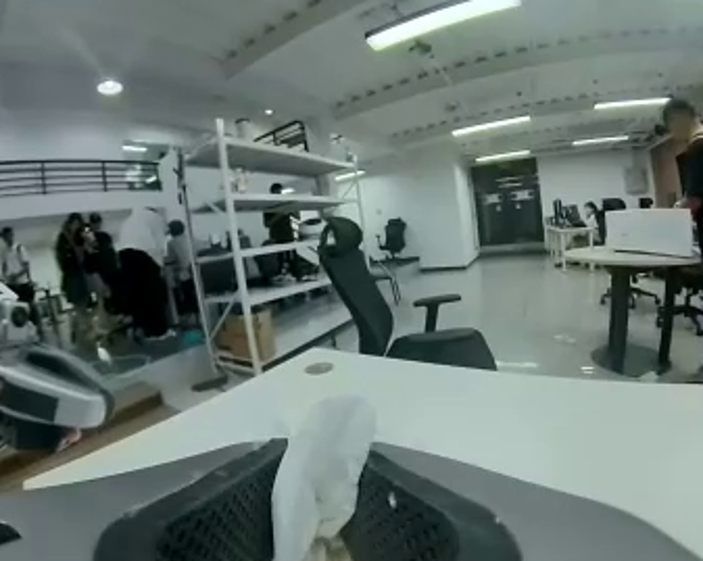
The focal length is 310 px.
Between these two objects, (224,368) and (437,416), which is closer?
(437,416)

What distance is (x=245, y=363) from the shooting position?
235.1 cm

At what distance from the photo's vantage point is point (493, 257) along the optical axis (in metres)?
6.729

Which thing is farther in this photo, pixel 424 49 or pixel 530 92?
pixel 530 92

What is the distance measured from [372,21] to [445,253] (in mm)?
4556

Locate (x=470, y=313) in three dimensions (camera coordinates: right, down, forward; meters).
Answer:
(1.376, 0.378, 3.555)

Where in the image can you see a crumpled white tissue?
(313, 476)

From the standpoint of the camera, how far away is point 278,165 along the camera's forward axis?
9.788 feet

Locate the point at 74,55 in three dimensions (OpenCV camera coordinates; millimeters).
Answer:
(-2389, -2055, 1817)

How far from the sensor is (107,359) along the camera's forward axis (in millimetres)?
2161

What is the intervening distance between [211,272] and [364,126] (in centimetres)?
379.3

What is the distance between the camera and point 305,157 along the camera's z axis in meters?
2.841

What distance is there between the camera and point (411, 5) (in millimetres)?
2091

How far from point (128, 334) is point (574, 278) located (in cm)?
610.6

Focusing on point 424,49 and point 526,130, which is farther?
point 526,130

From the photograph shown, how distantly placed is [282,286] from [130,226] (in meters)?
1.697

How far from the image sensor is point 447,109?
4.709m

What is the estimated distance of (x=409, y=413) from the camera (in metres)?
0.407
